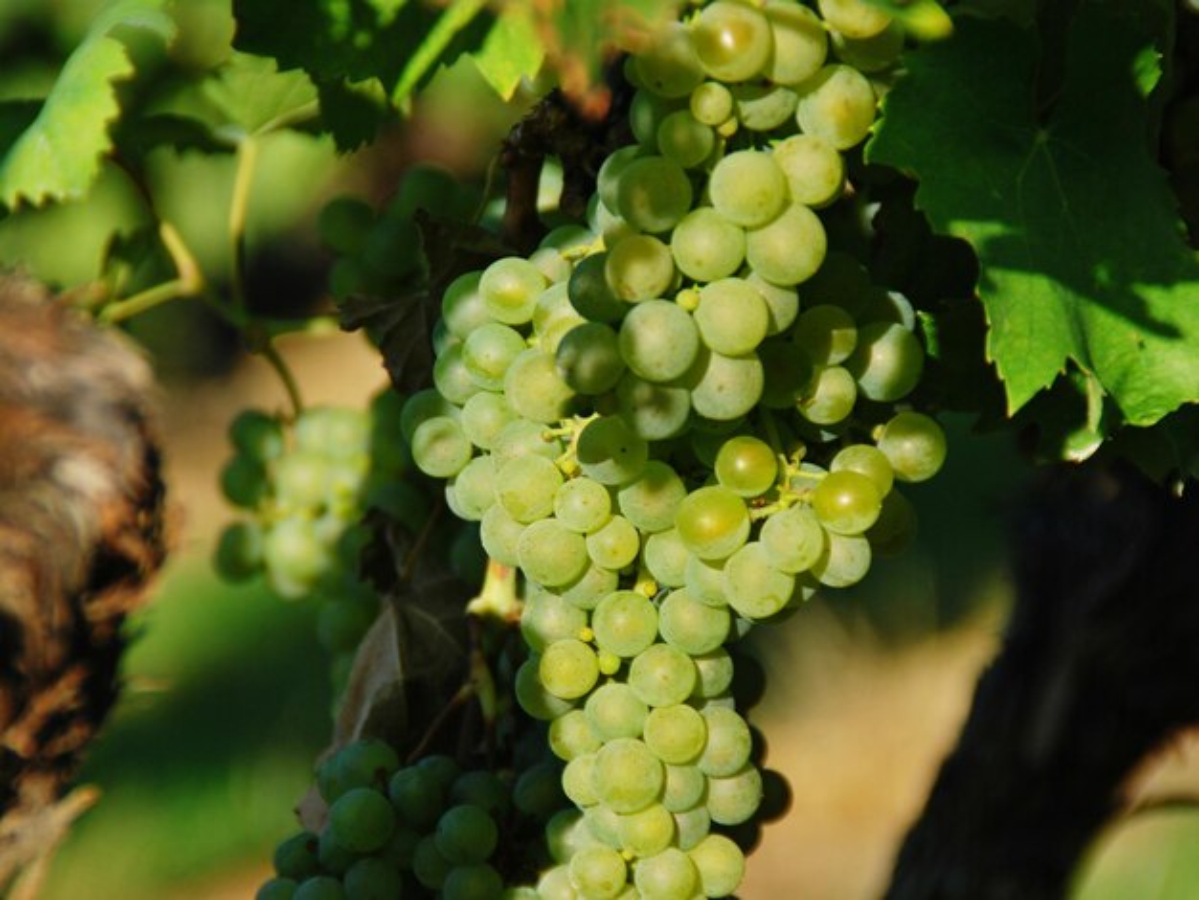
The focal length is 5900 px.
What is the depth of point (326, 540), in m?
1.33
